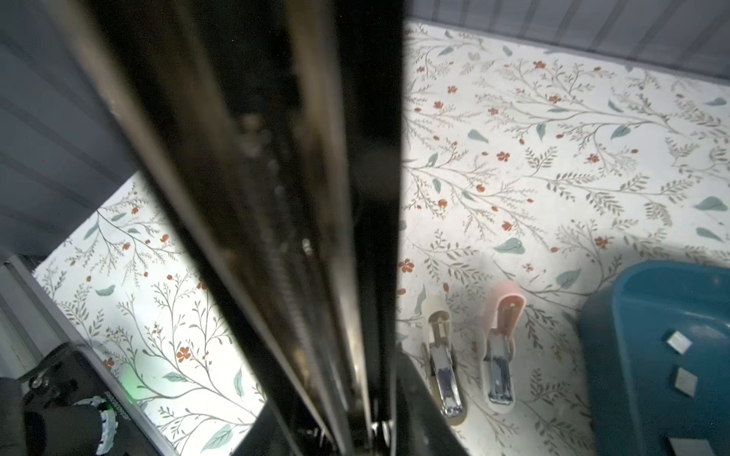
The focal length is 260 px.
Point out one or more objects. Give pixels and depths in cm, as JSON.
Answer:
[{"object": "white stapler", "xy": [442, 355], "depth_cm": 24.0}, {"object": "blue tray", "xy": [616, 355], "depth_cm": 19.3}, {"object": "pink stapler", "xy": [502, 343], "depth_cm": 23.7}]

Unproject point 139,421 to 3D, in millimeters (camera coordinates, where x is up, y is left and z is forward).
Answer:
(-197, 222, 269)

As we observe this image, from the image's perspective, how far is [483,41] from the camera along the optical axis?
0.458 metres

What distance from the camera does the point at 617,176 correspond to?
317 millimetres

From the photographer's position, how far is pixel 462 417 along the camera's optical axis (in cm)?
23.3

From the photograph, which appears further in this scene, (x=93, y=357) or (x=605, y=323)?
(x=93, y=357)

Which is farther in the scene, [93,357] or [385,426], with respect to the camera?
[93,357]

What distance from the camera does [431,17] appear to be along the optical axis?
0.535 meters

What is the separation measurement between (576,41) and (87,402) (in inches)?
32.85

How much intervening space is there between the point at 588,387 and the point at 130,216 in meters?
0.590

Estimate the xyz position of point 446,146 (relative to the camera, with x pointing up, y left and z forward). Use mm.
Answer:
(102, -138, 370)

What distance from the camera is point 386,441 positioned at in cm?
6.4

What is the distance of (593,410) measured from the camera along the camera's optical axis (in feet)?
0.724

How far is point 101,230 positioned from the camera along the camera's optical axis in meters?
0.384

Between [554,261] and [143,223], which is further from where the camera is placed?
[143,223]

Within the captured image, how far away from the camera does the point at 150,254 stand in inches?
14.01

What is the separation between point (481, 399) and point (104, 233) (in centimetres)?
52.8

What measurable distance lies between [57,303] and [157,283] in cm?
14.0
